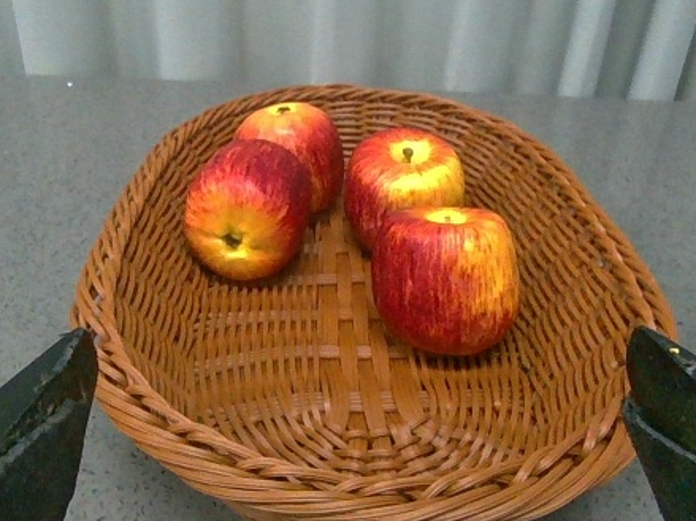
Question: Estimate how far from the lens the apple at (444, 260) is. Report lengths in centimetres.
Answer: 26.3 cm

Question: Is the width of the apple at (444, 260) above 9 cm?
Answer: No

